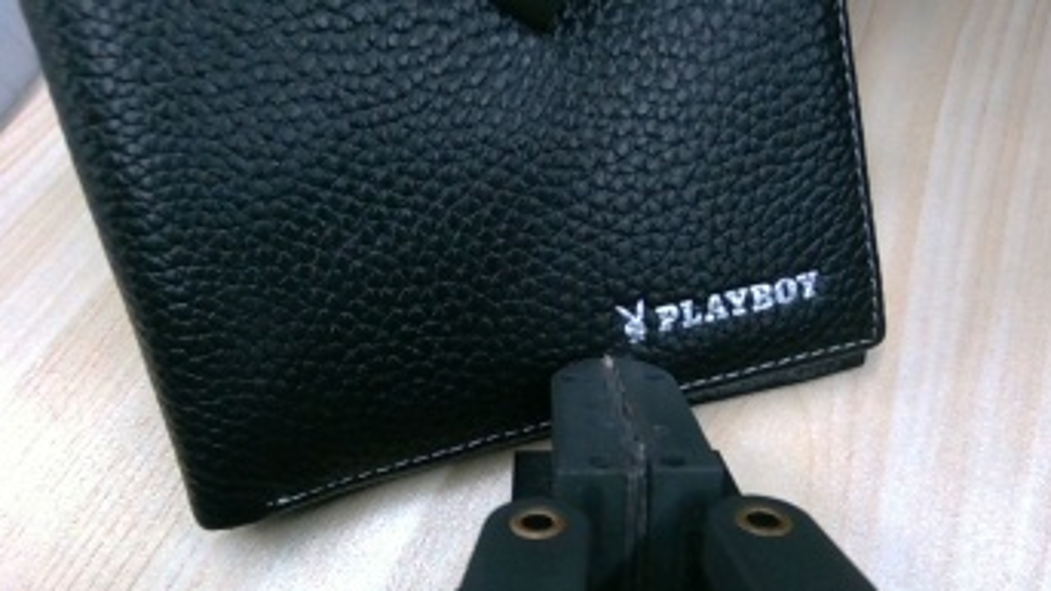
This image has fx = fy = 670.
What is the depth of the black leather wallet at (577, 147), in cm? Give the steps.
True size ≈ 10.4 cm
Endpoints: (114, 267), (853, 76)
Apparent size = sqrt((853 - 114)^2 + (267 - 76)^2) = 763 px
Depth = focal length * true size / apparent size = 670 * 10.4 / 763 = 9.1 cm
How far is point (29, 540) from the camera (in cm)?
11.2
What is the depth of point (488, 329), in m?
0.09
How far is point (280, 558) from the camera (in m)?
0.11
